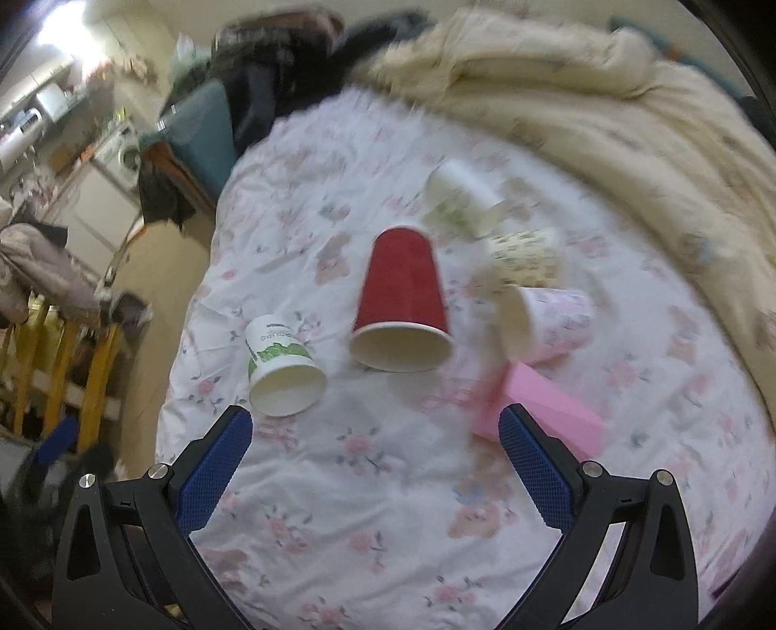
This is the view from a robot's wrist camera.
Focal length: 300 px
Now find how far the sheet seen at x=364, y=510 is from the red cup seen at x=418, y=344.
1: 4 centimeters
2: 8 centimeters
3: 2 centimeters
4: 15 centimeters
4
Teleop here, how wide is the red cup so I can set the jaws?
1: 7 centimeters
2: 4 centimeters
1
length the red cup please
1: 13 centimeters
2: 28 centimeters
1
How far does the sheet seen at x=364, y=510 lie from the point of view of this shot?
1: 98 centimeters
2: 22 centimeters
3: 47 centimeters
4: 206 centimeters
2
